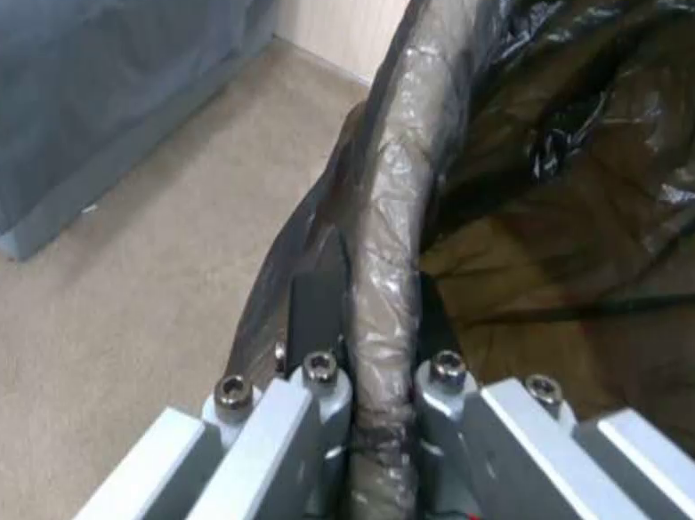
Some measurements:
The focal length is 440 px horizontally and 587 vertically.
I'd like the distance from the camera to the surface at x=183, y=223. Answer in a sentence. The surface at x=183, y=223 appears at a camera distance of 68.5 centimeters.
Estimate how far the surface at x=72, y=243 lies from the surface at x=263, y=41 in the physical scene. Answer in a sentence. The actual distance between the surface at x=263, y=41 and the surface at x=72, y=243 is close to 60.2 centimeters.
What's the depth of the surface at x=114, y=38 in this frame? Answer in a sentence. Looking through the camera, the surface at x=114, y=38 is about 54.2 centimeters away.
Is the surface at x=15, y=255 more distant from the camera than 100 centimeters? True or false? false
